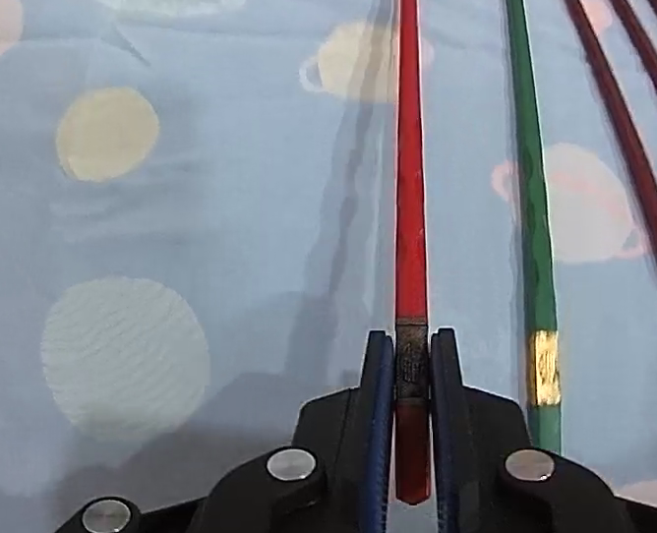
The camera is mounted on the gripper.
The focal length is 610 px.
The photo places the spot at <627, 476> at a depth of 14.7 cm.
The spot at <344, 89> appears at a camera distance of 18.8 cm.
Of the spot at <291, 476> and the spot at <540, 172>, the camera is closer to the spot at <291, 476>.
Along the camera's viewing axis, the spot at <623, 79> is 19.3 cm out.
